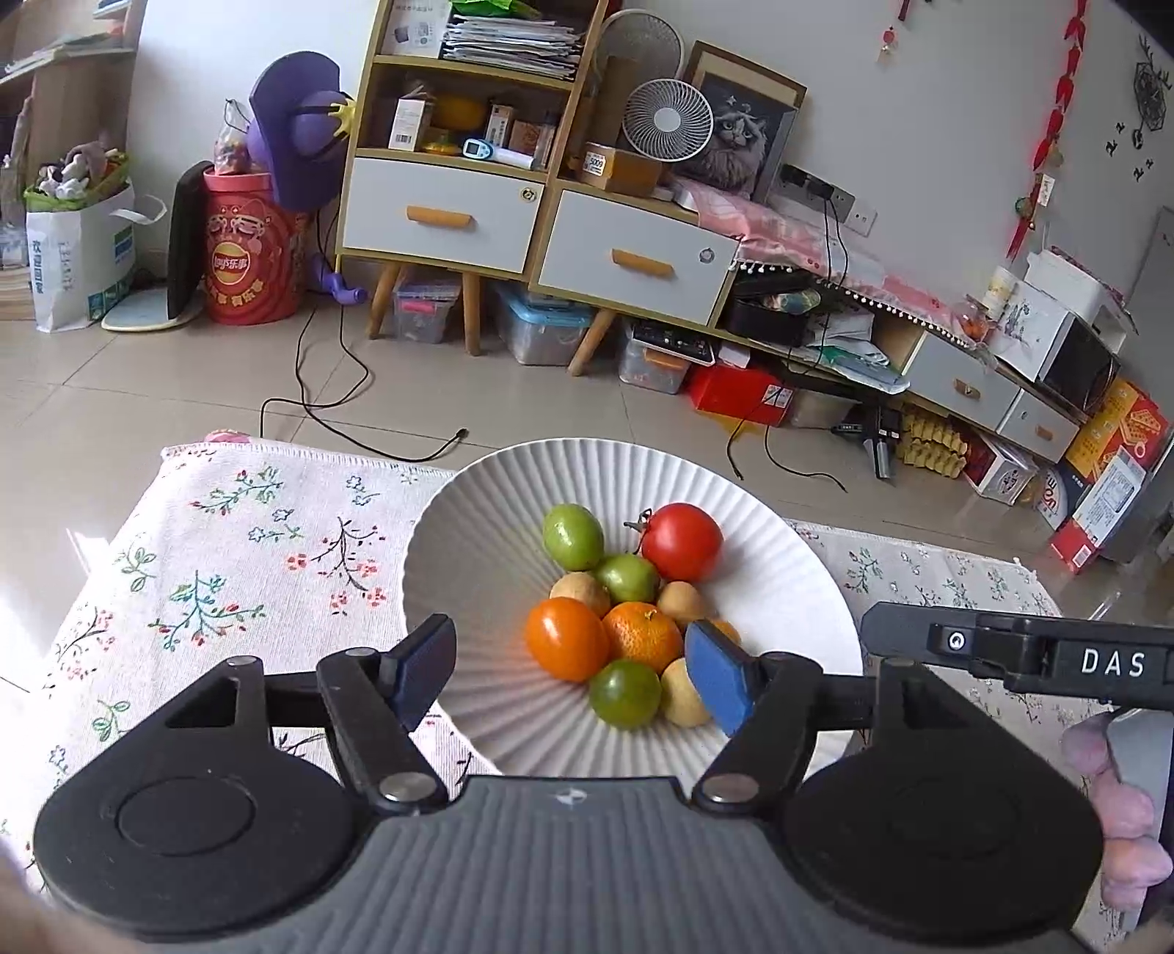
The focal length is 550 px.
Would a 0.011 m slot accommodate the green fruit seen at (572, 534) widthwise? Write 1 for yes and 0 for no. 0
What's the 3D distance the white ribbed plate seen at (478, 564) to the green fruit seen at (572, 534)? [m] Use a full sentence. The 3D distance between the white ribbed plate seen at (478, 564) and the green fruit seen at (572, 534) comes to 0.043 m.
